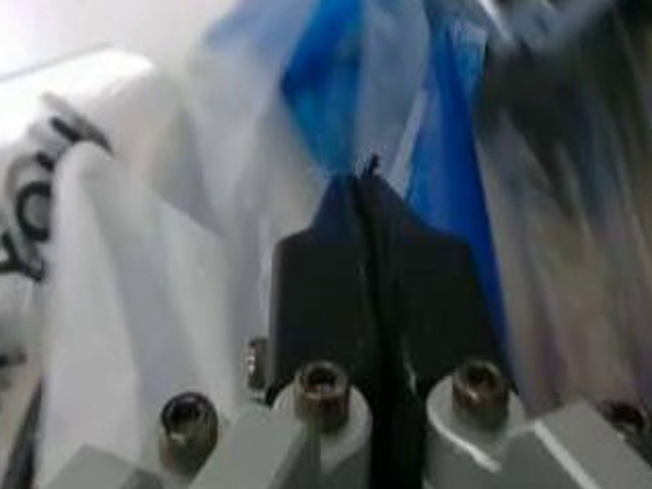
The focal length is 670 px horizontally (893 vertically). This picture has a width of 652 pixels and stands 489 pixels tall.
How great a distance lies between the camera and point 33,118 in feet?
1.258

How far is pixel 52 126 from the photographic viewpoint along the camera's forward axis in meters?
0.386

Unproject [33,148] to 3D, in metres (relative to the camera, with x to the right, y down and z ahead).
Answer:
(-0.171, -0.042, 0.384)

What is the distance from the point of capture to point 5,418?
378 mm

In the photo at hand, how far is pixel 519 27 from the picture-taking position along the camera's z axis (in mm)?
175

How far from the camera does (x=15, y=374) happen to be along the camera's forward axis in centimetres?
37.9

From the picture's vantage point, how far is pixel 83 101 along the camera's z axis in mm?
395

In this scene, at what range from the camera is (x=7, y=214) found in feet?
1.249

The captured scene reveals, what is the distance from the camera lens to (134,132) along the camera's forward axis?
409 mm

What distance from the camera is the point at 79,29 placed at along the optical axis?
1.579 feet
